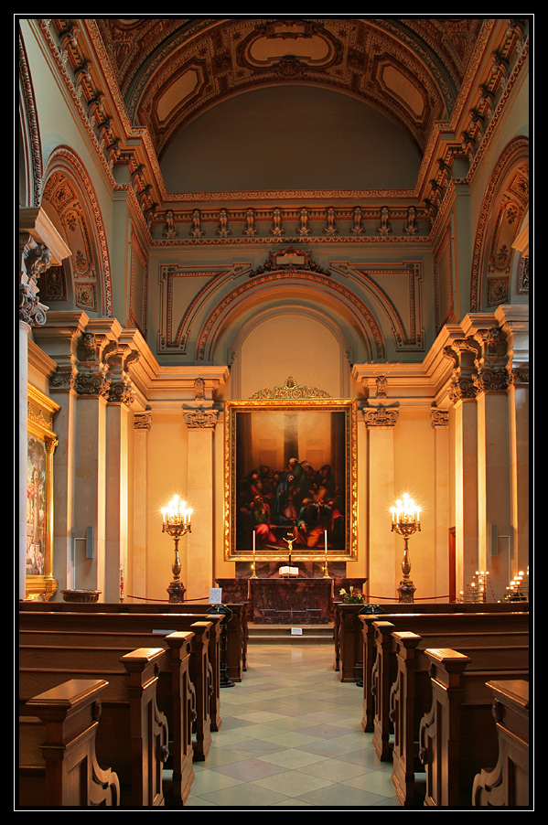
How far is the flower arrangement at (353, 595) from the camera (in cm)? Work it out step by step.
Edge pixels: (339, 596), (364, 596)
Physical size ~ 37.6 cm
Size in the image = 364 - 339 = 25 px
Focal length ~ 810 px
Depth = focal length * physical size / size in the image = 810 * 37.6 / 25 = 1218.2 cm
